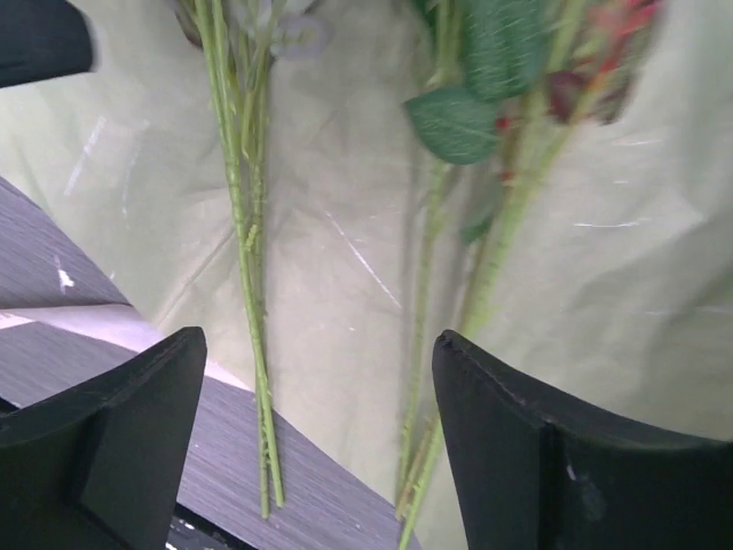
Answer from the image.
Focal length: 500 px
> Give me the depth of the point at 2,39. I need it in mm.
approx. 99 mm
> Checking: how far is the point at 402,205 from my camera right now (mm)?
approx. 258 mm
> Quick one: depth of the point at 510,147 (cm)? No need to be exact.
approx. 22 cm
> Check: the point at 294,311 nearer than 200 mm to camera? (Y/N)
N
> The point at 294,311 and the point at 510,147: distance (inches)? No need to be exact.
approx. 5 in
